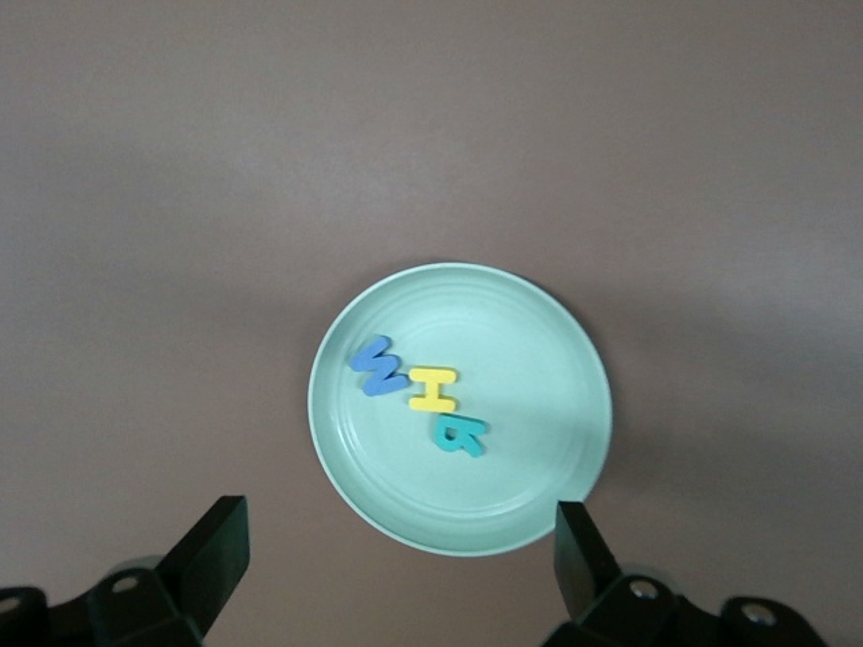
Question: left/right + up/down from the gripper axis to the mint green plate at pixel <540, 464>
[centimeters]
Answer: 8.1 cm right; 4.7 cm down

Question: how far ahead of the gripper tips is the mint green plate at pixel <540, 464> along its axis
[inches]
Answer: roughly 7.4 in

